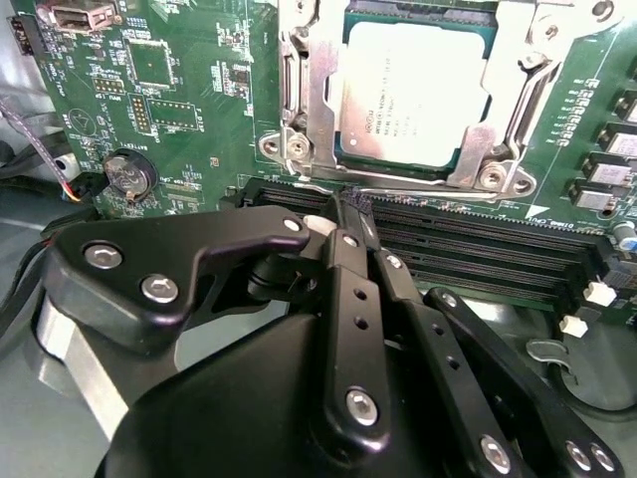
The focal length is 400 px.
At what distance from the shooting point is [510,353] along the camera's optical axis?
0.106m

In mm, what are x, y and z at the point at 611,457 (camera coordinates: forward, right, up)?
(82, 62, -47)

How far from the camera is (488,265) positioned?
6.53 inches

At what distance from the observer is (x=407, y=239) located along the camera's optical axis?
16.7cm

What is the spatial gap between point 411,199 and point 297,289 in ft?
0.213

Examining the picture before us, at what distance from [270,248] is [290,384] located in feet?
0.144

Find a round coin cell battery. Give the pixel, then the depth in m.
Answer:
[129,174], 0.172 m

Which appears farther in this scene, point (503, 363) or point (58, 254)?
point (503, 363)

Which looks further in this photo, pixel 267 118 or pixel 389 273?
pixel 267 118

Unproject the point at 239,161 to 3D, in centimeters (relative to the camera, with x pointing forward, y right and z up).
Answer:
(16.2, -3.2, 3.1)

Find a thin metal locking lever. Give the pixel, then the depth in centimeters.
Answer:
(318,187), 16.0 centimeters

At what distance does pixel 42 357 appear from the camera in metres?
0.076

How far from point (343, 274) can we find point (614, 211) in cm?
10.9

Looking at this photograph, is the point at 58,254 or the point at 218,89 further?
the point at 218,89

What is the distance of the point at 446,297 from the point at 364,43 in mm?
81

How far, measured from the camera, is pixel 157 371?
6.9cm

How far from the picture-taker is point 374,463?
0.207 ft

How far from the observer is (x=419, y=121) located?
127 millimetres

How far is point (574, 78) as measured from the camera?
4.55 inches

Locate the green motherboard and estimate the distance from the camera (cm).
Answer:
[190,99], 14.8 cm

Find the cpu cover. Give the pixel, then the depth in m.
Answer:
(310, 95), 0.130 m
